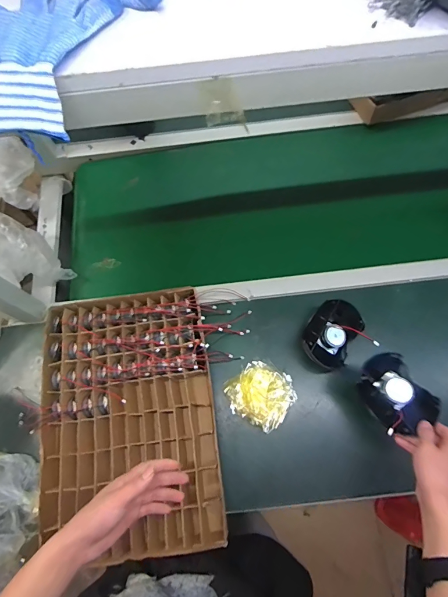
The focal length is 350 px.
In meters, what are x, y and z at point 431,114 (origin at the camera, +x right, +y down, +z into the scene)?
(0.529, -0.470, 0.895)

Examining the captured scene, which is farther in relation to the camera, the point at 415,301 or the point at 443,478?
the point at 415,301

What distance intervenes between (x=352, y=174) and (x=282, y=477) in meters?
0.738

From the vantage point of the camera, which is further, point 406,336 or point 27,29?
point 406,336

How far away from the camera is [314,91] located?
0.350 metres

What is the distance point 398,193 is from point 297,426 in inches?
24.29

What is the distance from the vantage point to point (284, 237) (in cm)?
96.8

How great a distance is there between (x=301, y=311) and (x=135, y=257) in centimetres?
42.8

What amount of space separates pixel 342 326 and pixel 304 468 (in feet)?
0.918

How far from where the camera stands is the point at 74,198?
962 mm

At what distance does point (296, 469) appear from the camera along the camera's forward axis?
0.669 meters

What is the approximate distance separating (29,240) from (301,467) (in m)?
0.727

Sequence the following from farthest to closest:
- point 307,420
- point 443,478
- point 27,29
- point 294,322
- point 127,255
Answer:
point 127,255 → point 294,322 → point 307,420 → point 443,478 → point 27,29

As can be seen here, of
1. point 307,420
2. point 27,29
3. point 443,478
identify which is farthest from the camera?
point 307,420

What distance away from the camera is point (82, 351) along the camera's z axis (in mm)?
690

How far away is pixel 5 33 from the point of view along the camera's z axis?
0.304 meters

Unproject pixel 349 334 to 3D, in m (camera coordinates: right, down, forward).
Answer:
(0.247, 0.070, 0.687)

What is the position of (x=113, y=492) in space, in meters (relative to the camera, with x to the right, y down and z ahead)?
(-0.135, 0.237, 0.428)

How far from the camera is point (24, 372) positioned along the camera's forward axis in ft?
2.469

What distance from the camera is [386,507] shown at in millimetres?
1218

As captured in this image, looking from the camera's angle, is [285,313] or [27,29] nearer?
[27,29]

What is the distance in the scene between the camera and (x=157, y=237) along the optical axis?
34.84 inches

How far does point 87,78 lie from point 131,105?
0.142 feet
